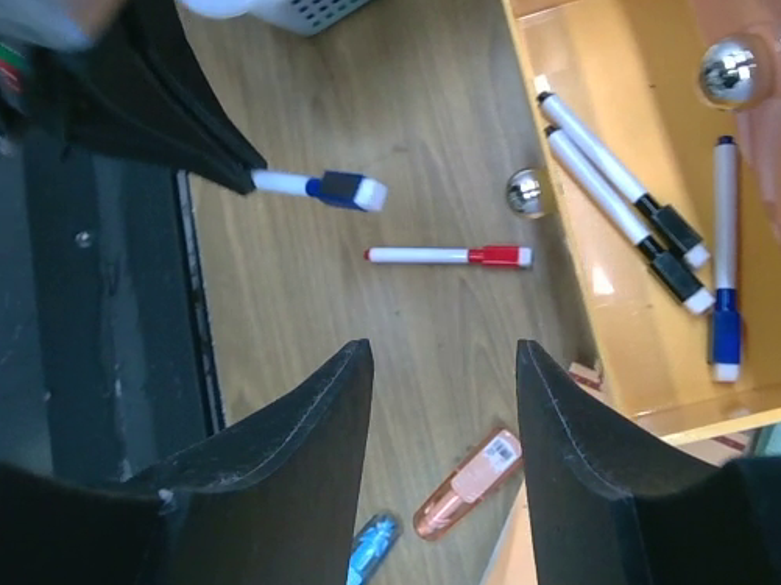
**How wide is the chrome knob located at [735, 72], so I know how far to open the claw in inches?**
It's about 0.8 in across.

